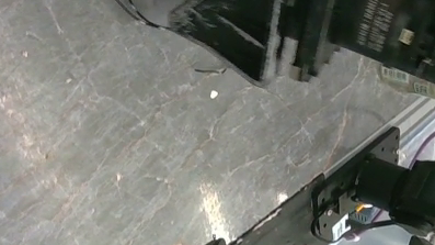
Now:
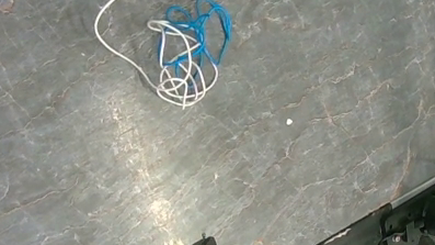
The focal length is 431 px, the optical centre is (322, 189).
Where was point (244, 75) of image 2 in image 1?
[153, 35]
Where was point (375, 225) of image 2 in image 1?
[306, 200]
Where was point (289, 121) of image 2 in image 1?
[214, 93]
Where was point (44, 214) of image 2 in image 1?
out of view
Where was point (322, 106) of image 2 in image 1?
hidden
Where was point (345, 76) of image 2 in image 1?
hidden
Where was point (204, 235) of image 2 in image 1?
out of view
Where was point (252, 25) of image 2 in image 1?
out of view
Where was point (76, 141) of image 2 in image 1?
out of view
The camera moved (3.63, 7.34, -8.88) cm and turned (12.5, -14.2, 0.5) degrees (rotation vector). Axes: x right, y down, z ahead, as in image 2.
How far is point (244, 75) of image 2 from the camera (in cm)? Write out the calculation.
In image 1: (153, 35)
Lens distortion: small
Without the rotation = (153, 35) rotated by (-12.5, 14.2, -0.5) degrees = (272, 142)
Disparity in y = 142 - 75 = 67 px
Pixels from centre = 142 - 189 = -47 px
Depth = (focal length * move down - pixels from centre * move ahead) / disparity = (431 * 7.34 - (-47) * (-8.88)) / 67 = (3163.54 - 417.36) / 67 = 2746.18 / 67 = 41.0 cm
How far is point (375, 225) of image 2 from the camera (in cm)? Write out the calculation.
In image 1: (306, 200)
Lens distortion: small
Without the rotation = (306, 200) rotated by (-12.5, 14.2, -0.5) degrees = (416, 298)
Disparity in y = 298 - 225 = 73 px
Pixels from centre = 298 - 189 = 109 px
Depth = (focal length * move down - pixels from centre * move ahead) / disparity = (431 * 7.34 - 109 * (-8.88)) / 73 = (3163.54 - (-967.92)) / 73 = 4131.46 / 73 = 56.6 cm
